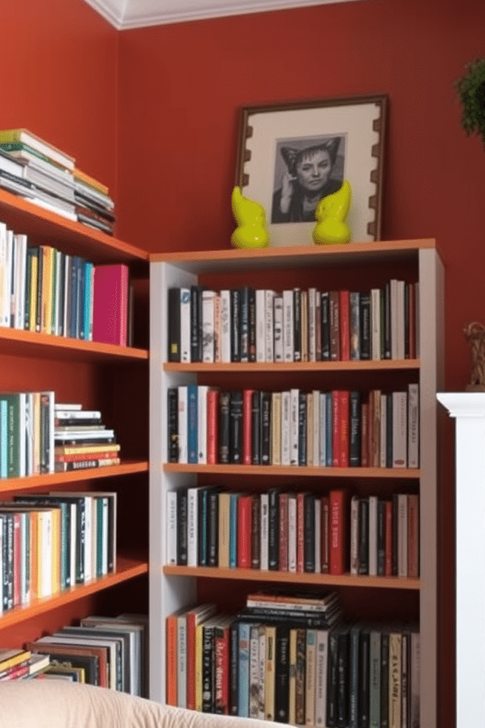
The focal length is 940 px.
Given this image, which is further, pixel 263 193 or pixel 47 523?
pixel 263 193

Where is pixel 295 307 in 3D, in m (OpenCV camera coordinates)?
(0.15, -0.16, 2.70)

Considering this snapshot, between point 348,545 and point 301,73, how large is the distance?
149cm

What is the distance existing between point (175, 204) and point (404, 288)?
0.92 metres

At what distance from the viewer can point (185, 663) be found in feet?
9.02

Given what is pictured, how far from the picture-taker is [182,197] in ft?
10.3

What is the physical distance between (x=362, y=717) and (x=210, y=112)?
6.34 ft

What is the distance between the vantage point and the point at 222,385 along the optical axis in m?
3.07

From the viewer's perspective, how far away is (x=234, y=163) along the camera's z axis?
3.06 metres

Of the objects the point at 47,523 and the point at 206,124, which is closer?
the point at 47,523

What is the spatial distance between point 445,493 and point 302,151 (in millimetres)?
1141

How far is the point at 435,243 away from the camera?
263 centimetres

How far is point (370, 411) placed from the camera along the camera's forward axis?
8.59ft

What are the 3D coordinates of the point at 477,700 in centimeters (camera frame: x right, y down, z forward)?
(55, 79, 219)

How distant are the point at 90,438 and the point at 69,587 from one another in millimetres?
396

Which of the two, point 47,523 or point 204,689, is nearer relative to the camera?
point 47,523

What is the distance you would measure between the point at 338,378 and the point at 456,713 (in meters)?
1.03

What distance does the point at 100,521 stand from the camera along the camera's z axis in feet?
8.47

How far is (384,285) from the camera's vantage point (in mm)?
2820

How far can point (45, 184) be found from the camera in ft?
7.31

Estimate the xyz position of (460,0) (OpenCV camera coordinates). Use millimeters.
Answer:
(658, -1098, 2870)
